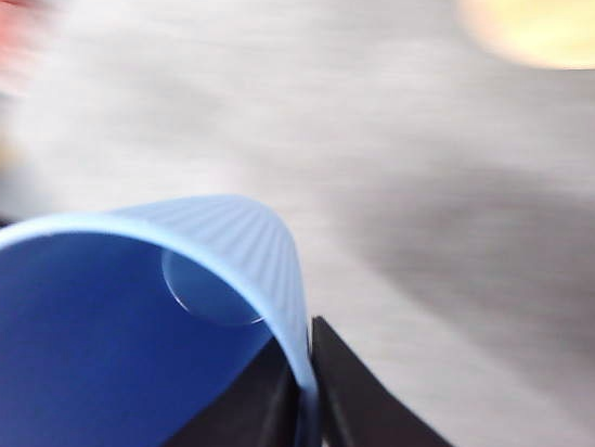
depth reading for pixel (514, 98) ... 28.8 cm
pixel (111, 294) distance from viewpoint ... 15.9 cm
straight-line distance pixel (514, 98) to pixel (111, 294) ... 24.8 cm
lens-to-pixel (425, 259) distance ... 28.9 cm
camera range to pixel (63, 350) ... 13.7 cm
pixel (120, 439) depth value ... 13.9 cm
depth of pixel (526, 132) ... 27.7 cm
